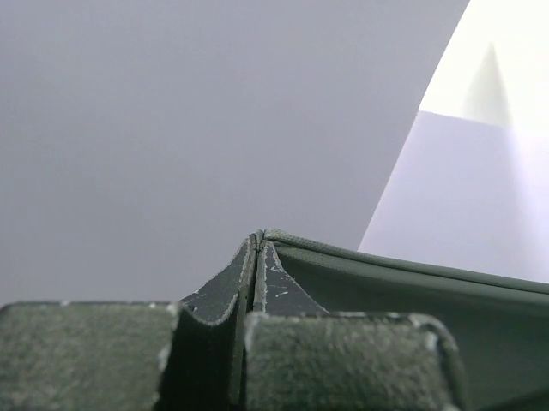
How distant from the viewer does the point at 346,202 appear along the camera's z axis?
98.9 centimetres

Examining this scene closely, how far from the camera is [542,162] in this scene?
2.716ft

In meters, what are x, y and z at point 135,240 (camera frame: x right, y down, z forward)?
(-0.289, 0.068, 0.701)

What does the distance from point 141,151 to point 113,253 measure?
8.70 inches

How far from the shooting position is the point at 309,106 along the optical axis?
2.619 ft

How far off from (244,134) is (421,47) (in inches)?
22.62

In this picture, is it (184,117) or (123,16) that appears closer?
(123,16)

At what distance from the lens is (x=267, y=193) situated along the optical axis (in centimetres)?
83.0

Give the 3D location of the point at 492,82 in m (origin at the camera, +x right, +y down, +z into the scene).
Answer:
(0.601, -0.343, 0.909)

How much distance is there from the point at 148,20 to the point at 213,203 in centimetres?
37.5

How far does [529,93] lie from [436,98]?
0.743 ft

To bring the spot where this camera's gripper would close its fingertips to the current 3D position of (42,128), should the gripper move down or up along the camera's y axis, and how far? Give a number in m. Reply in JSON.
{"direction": "up", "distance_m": 0.148}

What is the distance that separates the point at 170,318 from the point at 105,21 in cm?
64.6

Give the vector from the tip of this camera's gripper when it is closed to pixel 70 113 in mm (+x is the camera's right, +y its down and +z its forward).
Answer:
(-335, -177, 410)

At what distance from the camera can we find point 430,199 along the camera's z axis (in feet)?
3.209

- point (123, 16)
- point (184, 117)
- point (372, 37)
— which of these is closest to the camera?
point (123, 16)

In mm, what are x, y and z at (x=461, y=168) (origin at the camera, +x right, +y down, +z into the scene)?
(530, -111, 936)

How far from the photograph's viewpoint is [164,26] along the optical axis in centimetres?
58.2

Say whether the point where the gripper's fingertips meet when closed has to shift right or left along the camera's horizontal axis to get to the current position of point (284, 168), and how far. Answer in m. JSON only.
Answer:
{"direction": "right", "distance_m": 0.033}

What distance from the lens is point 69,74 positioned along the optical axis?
0.539 m

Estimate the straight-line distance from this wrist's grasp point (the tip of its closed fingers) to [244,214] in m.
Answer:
0.672

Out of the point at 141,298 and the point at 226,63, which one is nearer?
the point at 226,63

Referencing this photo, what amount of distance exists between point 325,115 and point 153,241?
502mm

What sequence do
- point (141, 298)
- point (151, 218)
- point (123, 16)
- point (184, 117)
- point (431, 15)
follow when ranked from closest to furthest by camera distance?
1. point (123, 16)
2. point (184, 117)
3. point (151, 218)
4. point (141, 298)
5. point (431, 15)

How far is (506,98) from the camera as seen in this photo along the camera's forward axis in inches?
34.84

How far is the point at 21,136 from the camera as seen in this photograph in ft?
1.763

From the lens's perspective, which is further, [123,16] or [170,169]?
[170,169]
